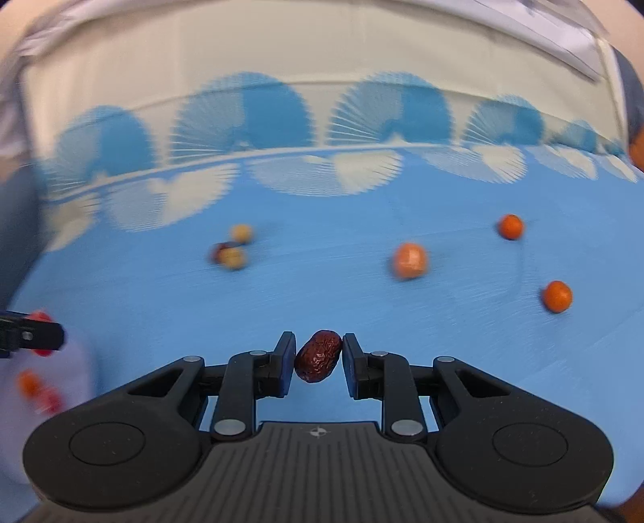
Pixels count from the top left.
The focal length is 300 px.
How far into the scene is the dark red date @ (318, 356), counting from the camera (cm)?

12.7 cm.

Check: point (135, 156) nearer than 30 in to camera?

Yes.

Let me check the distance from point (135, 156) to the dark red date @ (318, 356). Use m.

0.567 m.

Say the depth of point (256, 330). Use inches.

11.3 in.

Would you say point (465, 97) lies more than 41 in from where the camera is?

No.

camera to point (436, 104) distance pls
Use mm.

522 mm.

